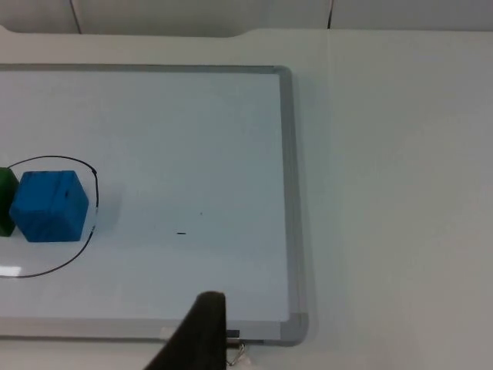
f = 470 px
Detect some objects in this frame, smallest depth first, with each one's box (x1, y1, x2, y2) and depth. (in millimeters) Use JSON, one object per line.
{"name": "blue cube", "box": [9, 170, 89, 243], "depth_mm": 420}
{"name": "whiteboard", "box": [0, 66, 300, 341], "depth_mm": 513}

